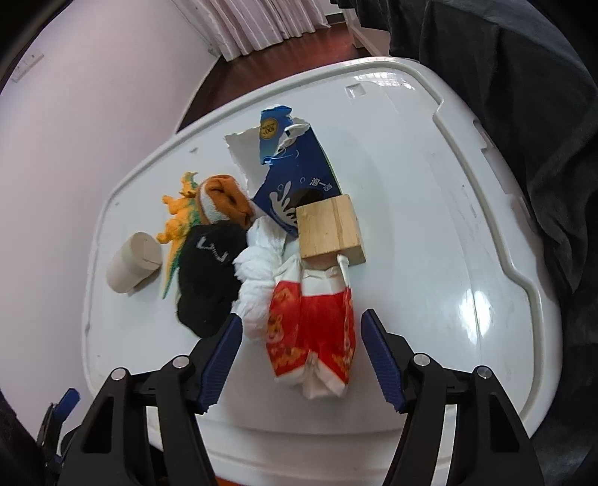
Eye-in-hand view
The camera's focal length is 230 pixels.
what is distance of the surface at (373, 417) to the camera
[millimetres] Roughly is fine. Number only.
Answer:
117
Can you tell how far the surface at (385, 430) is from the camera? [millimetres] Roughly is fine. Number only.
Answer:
110
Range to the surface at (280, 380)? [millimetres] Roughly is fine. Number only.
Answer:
114
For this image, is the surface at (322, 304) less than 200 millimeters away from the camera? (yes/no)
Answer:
Yes.
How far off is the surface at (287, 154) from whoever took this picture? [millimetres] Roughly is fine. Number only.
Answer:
104
